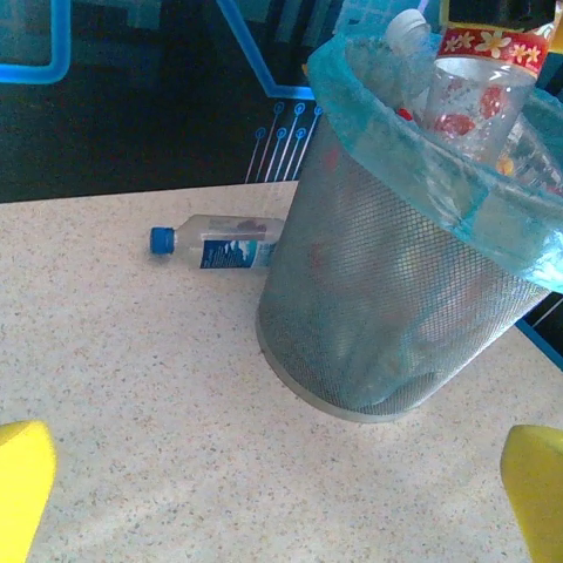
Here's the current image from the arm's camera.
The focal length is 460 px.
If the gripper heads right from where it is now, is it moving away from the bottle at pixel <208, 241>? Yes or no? yes
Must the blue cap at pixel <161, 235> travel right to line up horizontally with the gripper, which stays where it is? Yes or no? yes
